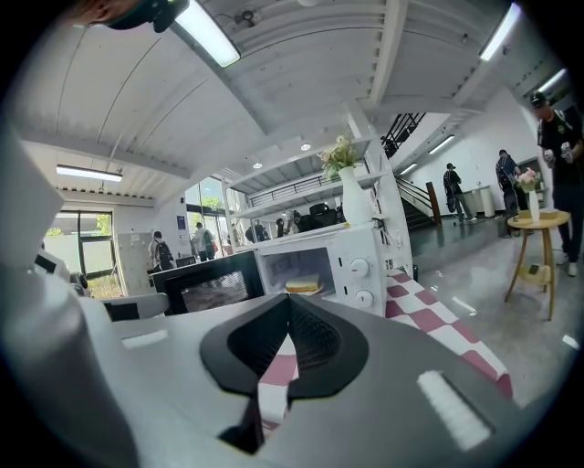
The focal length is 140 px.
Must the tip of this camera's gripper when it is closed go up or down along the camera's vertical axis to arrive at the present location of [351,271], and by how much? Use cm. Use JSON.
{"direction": "down", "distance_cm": 3.9}

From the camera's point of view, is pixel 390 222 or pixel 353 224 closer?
pixel 353 224

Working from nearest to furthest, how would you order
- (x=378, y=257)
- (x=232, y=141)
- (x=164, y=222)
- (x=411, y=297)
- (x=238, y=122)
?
(x=378, y=257)
(x=411, y=297)
(x=238, y=122)
(x=232, y=141)
(x=164, y=222)

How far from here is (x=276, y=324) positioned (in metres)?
0.085

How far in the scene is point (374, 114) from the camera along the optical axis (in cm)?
176.0

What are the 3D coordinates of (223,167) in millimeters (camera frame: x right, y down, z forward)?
(-1336, -1180, 2396)

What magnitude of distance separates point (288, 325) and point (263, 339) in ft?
0.095

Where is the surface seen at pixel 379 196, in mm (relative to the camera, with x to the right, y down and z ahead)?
(1186, -445, 1684)

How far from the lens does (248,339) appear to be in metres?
0.064

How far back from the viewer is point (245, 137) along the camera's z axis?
2.127 meters

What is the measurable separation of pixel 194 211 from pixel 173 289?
493.0 centimetres

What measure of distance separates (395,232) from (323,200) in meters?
1.073

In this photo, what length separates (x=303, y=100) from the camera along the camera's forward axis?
1622 millimetres

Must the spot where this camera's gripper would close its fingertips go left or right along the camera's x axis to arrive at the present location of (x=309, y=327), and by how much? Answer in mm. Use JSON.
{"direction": "right", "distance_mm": 18}

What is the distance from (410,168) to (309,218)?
506.2 centimetres

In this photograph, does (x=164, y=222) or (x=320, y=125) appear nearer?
(x=320, y=125)

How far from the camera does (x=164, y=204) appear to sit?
304.9cm

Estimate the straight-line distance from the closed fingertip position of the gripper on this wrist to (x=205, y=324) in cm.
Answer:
6.2

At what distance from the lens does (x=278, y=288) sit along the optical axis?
1.837 feet

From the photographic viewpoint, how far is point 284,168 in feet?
5.343

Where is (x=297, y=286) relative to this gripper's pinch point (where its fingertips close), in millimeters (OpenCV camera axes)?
(25, 156, 372)

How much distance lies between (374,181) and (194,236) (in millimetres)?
4765

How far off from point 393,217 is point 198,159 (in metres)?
3.422

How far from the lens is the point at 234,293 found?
0.444 meters

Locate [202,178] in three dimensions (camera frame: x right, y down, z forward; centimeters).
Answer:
(-190.1, -105.6, 253.5)

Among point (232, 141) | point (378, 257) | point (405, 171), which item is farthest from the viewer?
point (405, 171)
